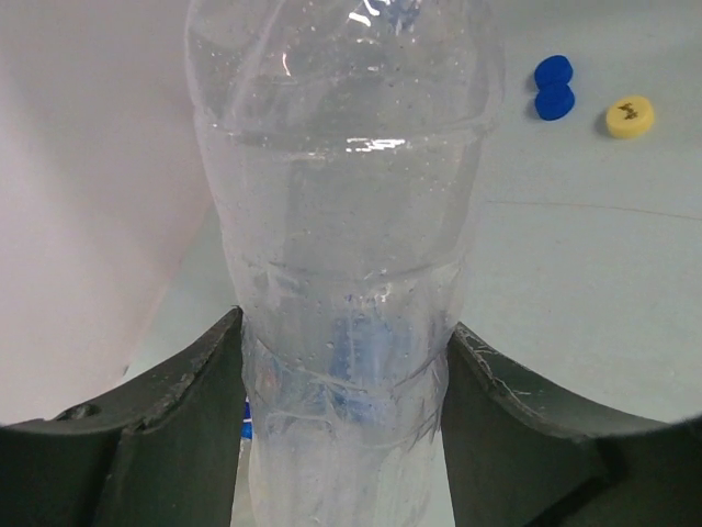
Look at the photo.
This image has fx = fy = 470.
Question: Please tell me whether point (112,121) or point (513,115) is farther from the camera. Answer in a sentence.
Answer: Point (112,121) is deeper.

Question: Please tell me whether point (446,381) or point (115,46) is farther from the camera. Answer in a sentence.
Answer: Point (115,46) is deeper.

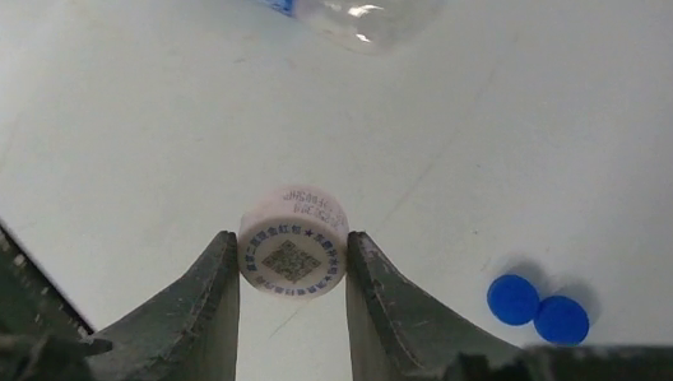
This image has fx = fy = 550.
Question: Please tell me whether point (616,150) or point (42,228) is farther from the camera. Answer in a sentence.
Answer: Point (42,228) is deeper.

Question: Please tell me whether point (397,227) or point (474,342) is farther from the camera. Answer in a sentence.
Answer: Point (397,227) is deeper.

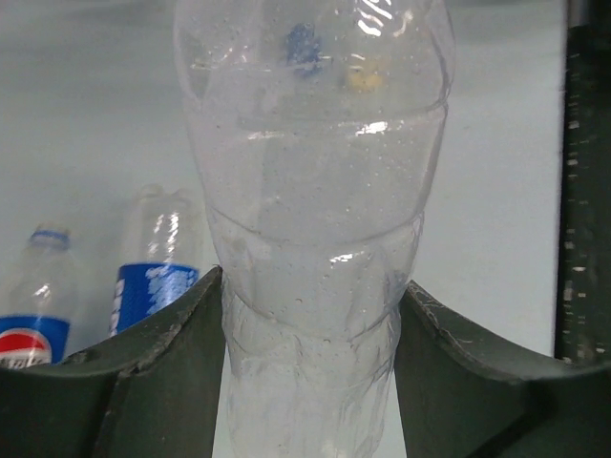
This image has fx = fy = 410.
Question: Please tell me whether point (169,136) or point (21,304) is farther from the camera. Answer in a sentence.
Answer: Point (169,136) is deeper.

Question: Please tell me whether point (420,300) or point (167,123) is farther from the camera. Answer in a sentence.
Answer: Point (167,123) is deeper.

